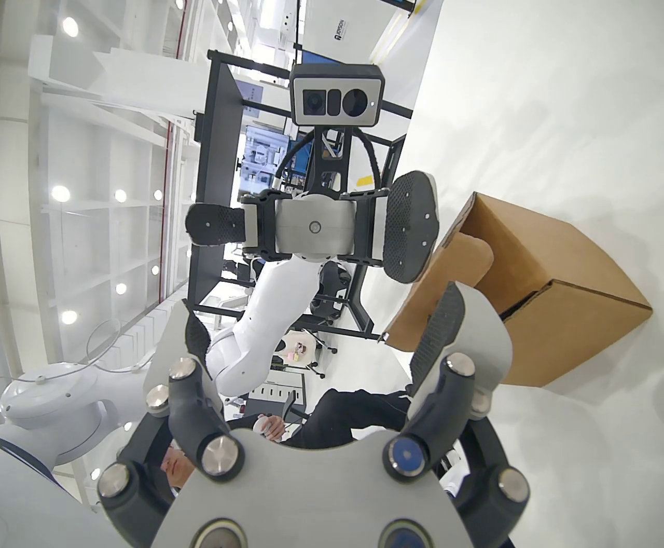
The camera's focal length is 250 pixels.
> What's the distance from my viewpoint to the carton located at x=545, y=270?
0.106 meters
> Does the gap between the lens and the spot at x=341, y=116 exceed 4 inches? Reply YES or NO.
YES
